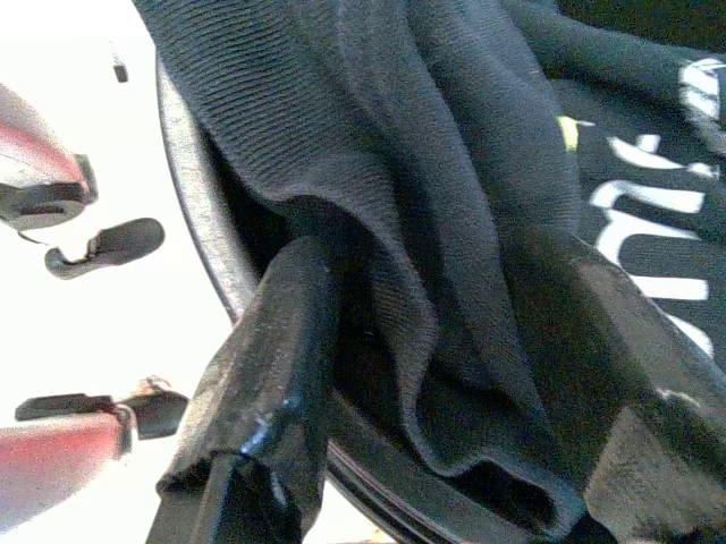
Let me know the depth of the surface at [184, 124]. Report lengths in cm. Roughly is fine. 11 cm.
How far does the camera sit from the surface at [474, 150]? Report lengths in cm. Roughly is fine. 10 cm.
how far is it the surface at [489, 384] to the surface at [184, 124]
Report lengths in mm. 93 mm.
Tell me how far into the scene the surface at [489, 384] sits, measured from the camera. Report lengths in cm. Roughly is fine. 10 cm.
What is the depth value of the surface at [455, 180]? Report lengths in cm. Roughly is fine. 9 cm.
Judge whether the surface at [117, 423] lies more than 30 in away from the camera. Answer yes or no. No.
